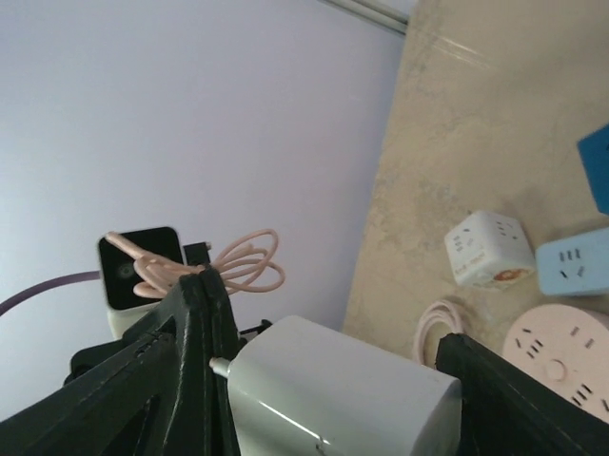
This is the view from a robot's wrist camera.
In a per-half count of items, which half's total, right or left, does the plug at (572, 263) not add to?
left

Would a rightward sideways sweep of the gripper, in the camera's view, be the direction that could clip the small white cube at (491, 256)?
yes

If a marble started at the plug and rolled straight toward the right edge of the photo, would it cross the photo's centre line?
no

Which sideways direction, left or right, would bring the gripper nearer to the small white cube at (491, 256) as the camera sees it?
right

